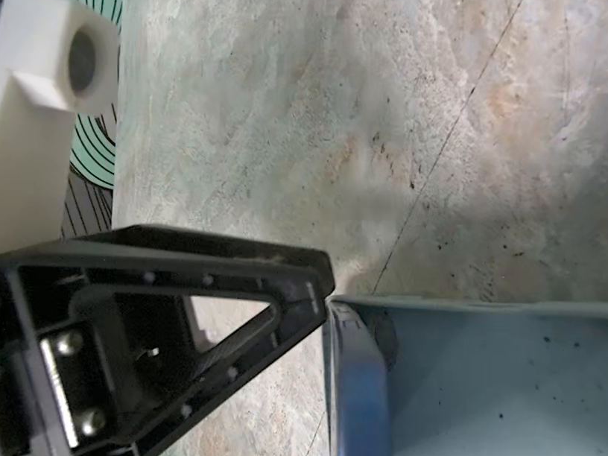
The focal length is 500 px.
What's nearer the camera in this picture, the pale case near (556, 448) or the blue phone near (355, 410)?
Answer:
The blue phone
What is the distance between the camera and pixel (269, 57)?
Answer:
28.2 centimetres
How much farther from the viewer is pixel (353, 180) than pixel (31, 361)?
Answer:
7.9 centimetres
